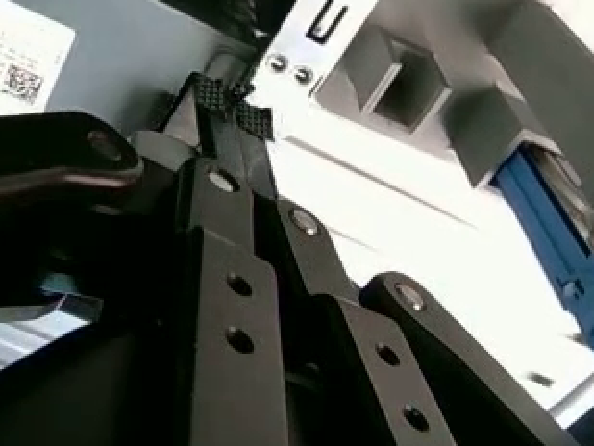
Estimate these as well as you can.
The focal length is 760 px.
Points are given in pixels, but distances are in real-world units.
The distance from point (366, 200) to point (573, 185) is 0.112 meters.
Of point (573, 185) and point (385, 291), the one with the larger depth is point (573, 185).
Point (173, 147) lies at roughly 0.141 meters from the camera.
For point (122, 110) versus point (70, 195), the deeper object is point (122, 110).
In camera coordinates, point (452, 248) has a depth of 0.455 meters.
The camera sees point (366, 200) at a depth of 0.430 meters.
